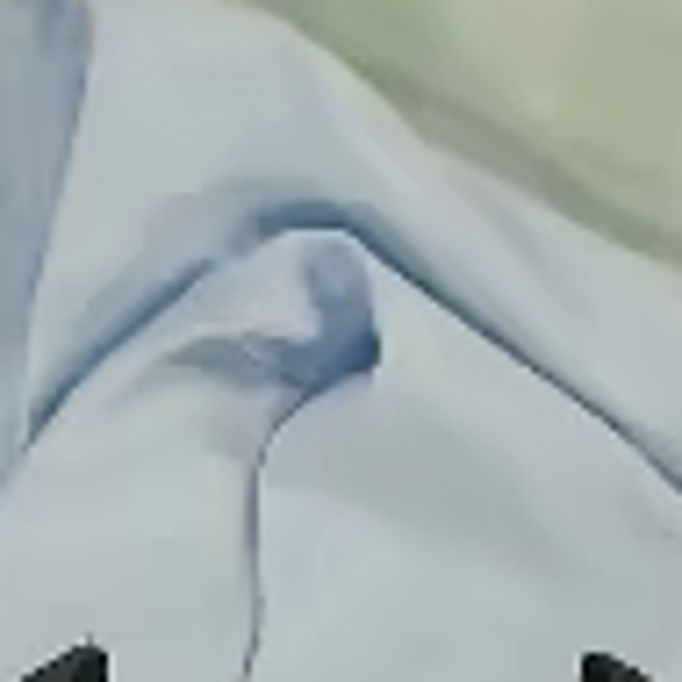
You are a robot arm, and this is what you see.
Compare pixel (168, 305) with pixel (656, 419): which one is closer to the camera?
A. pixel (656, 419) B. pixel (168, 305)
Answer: B. pixel (168, 305)
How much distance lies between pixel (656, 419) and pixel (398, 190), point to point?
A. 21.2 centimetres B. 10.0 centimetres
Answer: B. 10.0 centimetres
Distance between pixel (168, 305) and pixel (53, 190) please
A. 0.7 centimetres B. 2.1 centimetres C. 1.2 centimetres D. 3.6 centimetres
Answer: D. 3.6 centimetres
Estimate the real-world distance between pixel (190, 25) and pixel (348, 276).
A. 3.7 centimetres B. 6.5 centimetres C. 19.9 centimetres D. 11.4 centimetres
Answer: B. 6.5 centimetres
